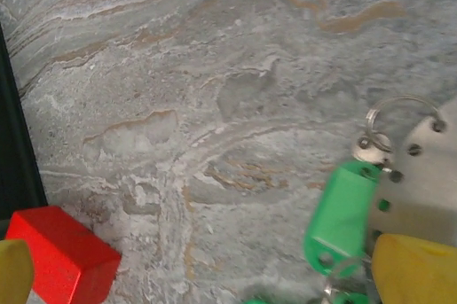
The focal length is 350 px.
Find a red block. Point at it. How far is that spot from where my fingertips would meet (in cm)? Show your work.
Where the fingertips would meet: at (202, 254), depth: about 9.3 cm
Red block: at (76, 265), depth: about 16.7 cm
Forward = object depth - fingertip depth = 16.7 - 9.3 = 7.4 cm
Right of the fingertips: about -6.0 cm
Down from the fingertips: about 3.3 cm
Total distance = sqrt(forward^2 + right^2 + down^2) = sqrt(7.4^2 + (-6.0)^2 + 3.3^2) = 10.1 cm
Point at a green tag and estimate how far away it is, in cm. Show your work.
Pixel: (334, 236)
Edge pixels: (327, 274), (352, 161)
Span in the image = sqrt((352 - 327)^2 + (274 - 161)^2) = 116 px
True span: about 4.7 cm
Distance = focal length * true span / span in the image = 350 * 4.7 / 116 = 14.2 cm
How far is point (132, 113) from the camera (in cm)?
19.7
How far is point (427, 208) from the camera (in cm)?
12.4
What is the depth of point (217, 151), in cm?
16.9
